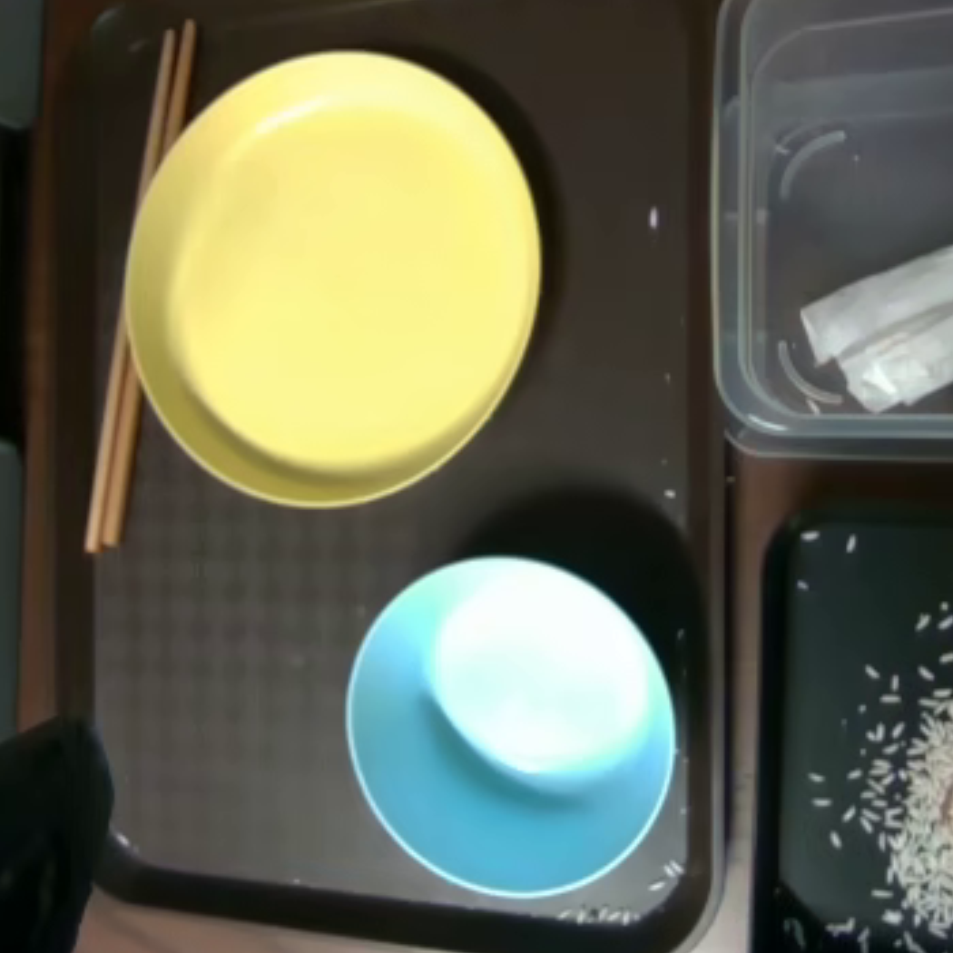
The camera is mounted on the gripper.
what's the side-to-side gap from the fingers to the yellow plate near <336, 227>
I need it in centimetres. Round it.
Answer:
9 left
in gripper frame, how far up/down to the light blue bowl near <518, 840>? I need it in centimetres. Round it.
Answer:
19 down
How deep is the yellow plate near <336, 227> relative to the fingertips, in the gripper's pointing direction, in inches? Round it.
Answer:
12
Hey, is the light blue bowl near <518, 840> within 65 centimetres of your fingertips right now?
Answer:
yes
